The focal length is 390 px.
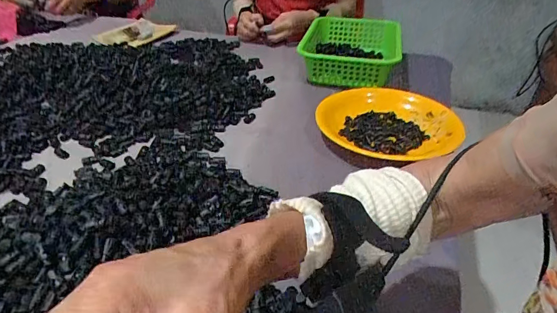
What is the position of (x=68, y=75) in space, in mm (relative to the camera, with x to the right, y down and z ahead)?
(-454, -174, 849)

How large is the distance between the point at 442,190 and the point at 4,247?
0.433m

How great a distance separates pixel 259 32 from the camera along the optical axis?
1099mm

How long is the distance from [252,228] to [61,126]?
618 millimetres

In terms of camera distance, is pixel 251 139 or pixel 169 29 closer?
pixel 251 139

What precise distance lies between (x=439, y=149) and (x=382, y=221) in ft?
1.269

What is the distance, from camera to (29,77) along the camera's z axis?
0.836 metres

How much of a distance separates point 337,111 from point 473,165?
445mm

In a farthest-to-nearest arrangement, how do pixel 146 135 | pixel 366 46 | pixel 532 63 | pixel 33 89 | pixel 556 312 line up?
pixel 532 63 → pixel 366 46 → pixel 33 89 → pixel 146 135 → pixel 556 312

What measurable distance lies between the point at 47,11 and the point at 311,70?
2.723ft

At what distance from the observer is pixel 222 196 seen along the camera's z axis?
0.521 meters

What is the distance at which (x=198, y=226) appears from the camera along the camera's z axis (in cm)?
48.5

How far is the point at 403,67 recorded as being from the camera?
0.940m

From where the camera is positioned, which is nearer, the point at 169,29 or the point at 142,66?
the point at 142,66

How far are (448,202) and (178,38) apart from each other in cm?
95.6

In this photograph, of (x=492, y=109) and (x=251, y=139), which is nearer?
(x=251, y=139)

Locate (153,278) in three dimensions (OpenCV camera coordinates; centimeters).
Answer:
(-5.6, 5.4, 17.5)

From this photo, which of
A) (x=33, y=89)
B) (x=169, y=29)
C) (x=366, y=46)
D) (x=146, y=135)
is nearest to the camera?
(x=146, y=135)

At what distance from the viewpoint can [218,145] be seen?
2.228ft

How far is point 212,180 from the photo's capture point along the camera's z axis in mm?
547

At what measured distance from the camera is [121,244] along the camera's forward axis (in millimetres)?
429

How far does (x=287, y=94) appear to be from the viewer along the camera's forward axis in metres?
0.856

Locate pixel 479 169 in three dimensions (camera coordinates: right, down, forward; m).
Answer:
(0.149, 0.010, 0.291)
